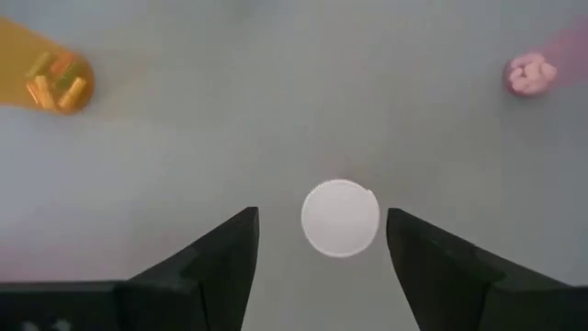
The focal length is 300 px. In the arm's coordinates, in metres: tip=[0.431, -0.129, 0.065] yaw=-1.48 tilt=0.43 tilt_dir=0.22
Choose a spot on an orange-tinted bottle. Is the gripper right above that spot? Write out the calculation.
Orange-tinted bottle: pixel (46, 73)
Where the gripper would land: (321, 210)
Error right in the picture ≈ -0.143 m
Error up in the picture ≈ 0.072 m
Picture right, in the arm's axes = (cos(yaw), sin(yaw)) = (cos(-1.48), sin(-1.48)) = (0.091, -0.996)
Picture up, in the arm's axes = (-sin(yaw), cos(yaw)) = (0.996, 0.091)
Move = error right × picture right + error up × picture up = -0.143 × (0.091, -0.996) + 0.072 × (0.996, 0.091) = (0.059, 0.149) m
New position = tip + move = (0.431, -0.129) + (0.059, 0.149) = (0.490, 0.020) m
Distance to move = √(0.059² + 0.149²) = 0.160 m
Lined up (within 0.02 m)? 0.160 ≥ 0.02, so no
